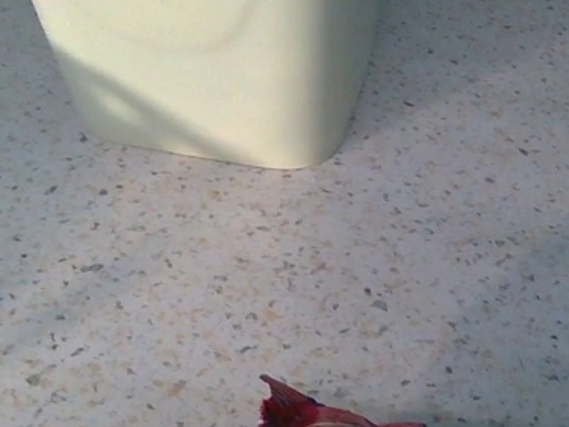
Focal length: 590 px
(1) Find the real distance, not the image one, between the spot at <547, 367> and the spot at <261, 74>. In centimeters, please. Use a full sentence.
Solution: distance from the spot at <547, 367> to the spot at <261, 74> is roughly 13.9 cm
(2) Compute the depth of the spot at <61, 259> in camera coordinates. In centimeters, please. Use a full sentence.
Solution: The camera sees the spot at <61, 259> at a depth of 21.8 cm.
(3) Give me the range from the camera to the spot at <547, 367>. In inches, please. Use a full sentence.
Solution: The range from the camera to the spot at <547, 367> is 7.0 in.
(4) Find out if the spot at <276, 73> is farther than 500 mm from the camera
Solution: No.
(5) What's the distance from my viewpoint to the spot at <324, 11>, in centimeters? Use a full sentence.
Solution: Measured from the camera, the spot at <324, 11> is 20.3 cm away.
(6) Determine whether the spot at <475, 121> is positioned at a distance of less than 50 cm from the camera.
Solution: Yes.
